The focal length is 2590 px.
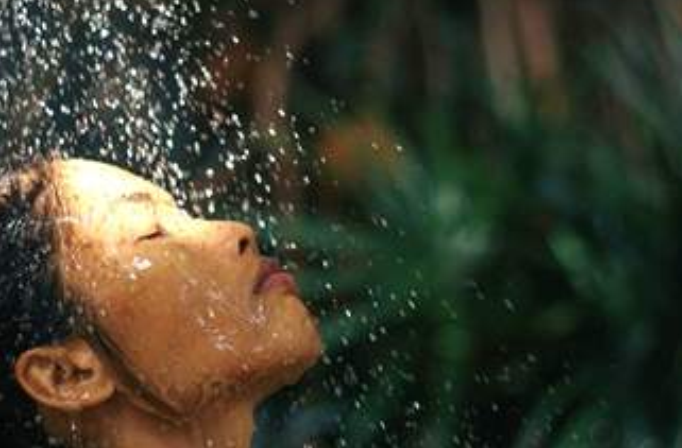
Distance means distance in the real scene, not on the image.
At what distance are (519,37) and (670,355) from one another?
2.45 feet

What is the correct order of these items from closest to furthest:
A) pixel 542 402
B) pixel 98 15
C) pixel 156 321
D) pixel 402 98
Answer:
pixel 156 321 → pixel 98 15 → pixel 542 402 → pixel 402 98

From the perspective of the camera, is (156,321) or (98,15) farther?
(98,15)

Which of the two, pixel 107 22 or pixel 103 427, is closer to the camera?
pixel 103 427

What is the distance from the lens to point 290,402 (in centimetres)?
354

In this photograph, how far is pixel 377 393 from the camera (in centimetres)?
352

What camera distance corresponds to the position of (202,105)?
364 centimetres

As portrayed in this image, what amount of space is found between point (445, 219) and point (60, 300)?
1890 mm

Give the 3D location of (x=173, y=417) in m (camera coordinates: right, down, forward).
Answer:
(-0.11, 0.13, 1.68)

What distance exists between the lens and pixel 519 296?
3558mm

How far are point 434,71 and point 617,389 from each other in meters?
0.77

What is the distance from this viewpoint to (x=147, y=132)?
2.59 metres

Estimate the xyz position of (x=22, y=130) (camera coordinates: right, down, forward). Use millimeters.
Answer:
(-266, -78, 2156)

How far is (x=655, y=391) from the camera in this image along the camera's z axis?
344cm

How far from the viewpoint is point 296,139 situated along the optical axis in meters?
3.96

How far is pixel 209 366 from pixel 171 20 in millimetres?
2248

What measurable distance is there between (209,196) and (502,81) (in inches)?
59.3

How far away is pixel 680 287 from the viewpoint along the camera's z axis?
11.4ft

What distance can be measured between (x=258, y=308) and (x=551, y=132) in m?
2.05

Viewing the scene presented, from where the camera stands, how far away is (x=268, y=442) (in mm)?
3495

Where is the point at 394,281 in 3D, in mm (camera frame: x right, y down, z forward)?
(71, 76, 3448)

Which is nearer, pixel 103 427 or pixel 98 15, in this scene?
pixel 103 427

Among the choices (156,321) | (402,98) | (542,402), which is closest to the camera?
(156,321)
